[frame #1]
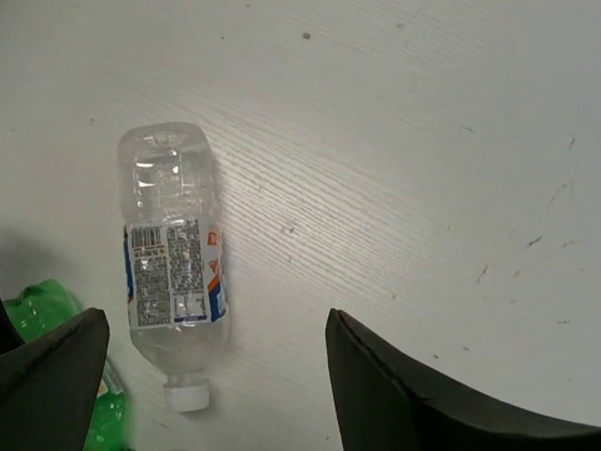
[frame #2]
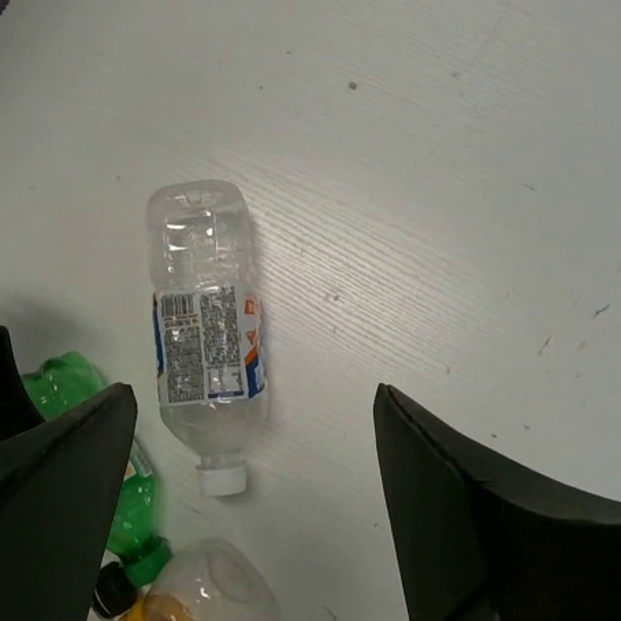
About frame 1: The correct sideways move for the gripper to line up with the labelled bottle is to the left.
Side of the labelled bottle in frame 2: left.
